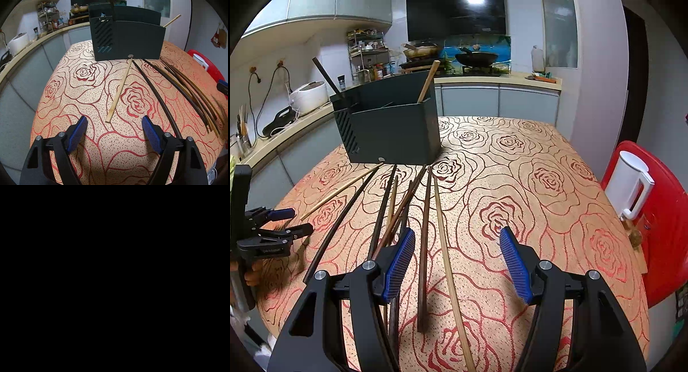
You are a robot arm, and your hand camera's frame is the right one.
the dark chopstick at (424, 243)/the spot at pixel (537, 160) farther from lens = spot at pixel (537, 160)
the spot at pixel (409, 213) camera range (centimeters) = 22.4
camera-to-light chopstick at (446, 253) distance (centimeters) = 17.0
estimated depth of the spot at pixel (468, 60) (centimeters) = 99.3
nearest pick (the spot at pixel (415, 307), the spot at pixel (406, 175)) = spot at pixel (415, 307)
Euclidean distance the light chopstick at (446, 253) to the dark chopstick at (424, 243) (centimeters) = 2.7
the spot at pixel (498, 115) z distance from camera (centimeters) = 104.3
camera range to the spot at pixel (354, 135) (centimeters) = 30.2
